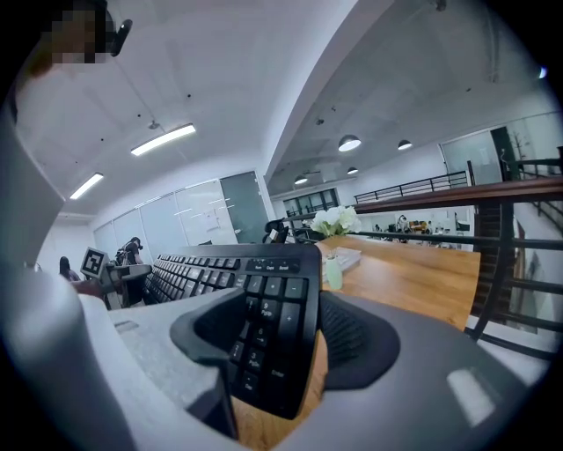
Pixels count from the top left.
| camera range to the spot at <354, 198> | 6.13 m. |
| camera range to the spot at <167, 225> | 2.53 m. |
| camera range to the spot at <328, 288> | 0.47 m. |
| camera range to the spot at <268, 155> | 2.46 m. |
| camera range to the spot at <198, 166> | 2.73 m. |
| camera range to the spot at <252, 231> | 3.08 m. |
